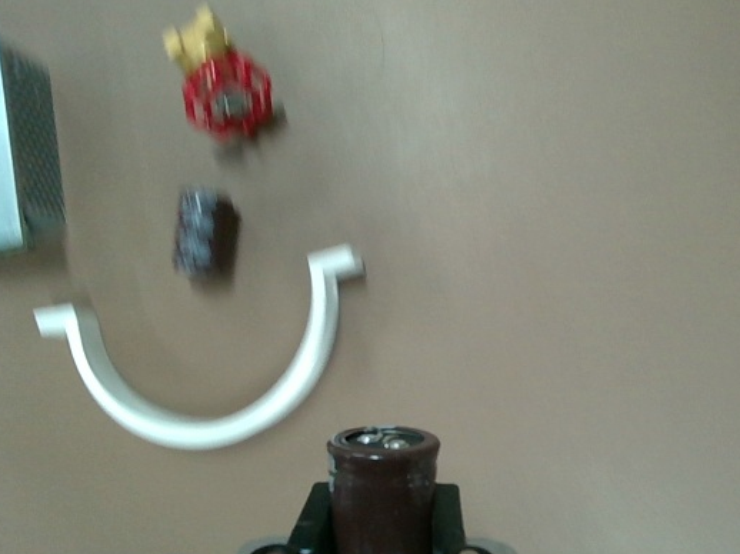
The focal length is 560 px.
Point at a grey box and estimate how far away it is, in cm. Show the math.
Pixel: (7, 140)
Edge pixels: (11, 47), (11, 252)
Size in the image = 252 - 47 = 205 px
Physical size ≈ 12.5 cm
Distance = focal length · physical size / size in the image = 560 · 12.5 / 205 = 34.1 cm
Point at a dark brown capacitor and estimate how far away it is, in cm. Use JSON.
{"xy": [383, 527], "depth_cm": 13.6}
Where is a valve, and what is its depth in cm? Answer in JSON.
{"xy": [222, 92], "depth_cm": 30.3}
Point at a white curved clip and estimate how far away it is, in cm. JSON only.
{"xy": [206, 433], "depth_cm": 31.4}
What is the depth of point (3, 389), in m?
0.355
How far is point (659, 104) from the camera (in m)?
0.315
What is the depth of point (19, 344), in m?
0.355
